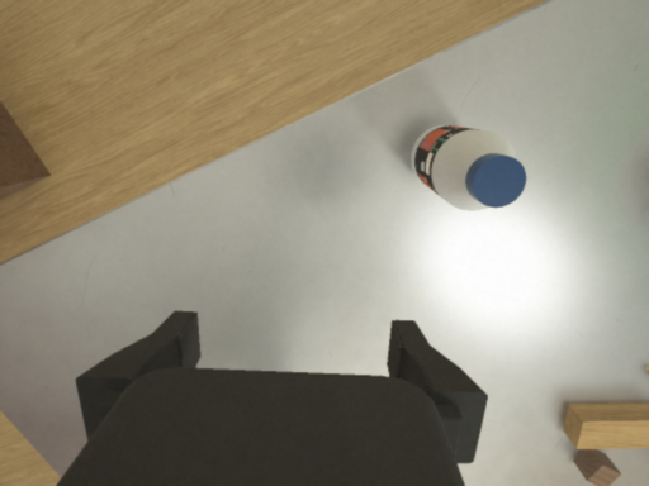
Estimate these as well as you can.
Depth estimate for the cube seen at (596, 467), please.
Answer: 42cm
What's the as-the-crow-flies distance from the cube seen at (596, 467) to the block seen at (607, 425)?
Answer: 6cm
How far away from the viewer does the spot at (445, 100) sit?
Answer: 32cm
Please compare the block seen at (607, 425) and the bottle seen at (468, 167) and say which is nearer to the camera.
Answer: the bottle
distance from the spot at (421, 194) to the bottle seen at (468, 167)?
Answer: 11cm
Would the spot at (587, 89) be farther from the viewpoint than the spot at (32, 415)?
Answer: no
Distance of the spot at (421, 194) from the lens?
Answer: 34cm
